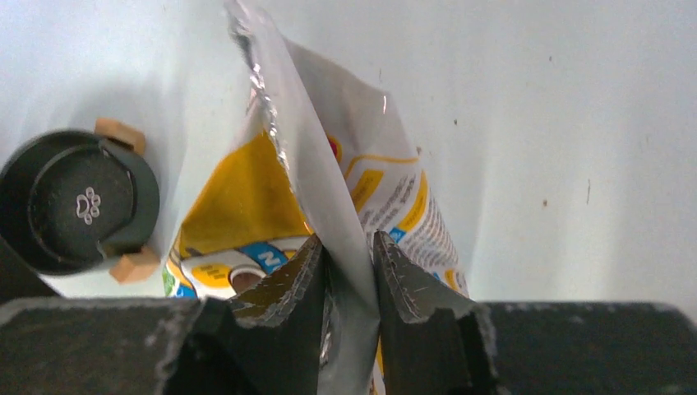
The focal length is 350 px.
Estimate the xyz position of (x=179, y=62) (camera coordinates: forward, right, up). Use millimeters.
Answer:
(375, -184, 146)

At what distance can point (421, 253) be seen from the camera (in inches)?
7.33

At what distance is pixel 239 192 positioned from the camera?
147 mm

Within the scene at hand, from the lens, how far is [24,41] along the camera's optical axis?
1.247 feet

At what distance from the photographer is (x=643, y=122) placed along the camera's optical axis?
35.8 cm

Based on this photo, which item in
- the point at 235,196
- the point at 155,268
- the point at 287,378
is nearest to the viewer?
the point at 287,378

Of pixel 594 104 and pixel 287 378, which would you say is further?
pixel 594 104

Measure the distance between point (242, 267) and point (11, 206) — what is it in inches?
11.79

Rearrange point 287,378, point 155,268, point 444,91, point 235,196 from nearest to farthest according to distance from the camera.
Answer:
1. point 287,378
2. point 235,196
3. point 155,268
4. point 444,91

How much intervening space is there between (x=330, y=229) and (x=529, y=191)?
29.1cm

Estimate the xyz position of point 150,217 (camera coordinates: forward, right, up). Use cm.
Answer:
(33.5, -19.1, -1.8)

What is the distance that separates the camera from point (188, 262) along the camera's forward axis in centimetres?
16.7

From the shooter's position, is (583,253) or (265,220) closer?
(265,220)

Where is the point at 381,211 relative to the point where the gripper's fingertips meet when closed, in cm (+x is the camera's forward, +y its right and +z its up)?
(1.4, 1.4, 1.2)

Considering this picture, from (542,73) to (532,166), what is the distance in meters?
0.101

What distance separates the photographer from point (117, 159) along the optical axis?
304 mm

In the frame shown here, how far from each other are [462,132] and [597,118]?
0.141 meters

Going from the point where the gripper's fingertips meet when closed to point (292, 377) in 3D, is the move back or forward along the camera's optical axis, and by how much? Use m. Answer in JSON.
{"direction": "back", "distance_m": 0.079}

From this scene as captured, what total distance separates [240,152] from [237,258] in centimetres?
5.3

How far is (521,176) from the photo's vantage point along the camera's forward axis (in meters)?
0.353

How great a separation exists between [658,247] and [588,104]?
0.155m

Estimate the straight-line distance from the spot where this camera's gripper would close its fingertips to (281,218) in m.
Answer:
0.031

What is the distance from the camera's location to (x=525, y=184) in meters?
0.352

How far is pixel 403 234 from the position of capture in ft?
0.577

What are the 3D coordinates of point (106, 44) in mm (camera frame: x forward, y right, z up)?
(379, -265, 168)

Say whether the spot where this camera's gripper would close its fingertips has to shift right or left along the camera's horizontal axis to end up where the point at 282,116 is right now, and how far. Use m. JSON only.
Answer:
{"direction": "left", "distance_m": 0.023}

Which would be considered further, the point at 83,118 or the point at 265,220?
the point at 83,118
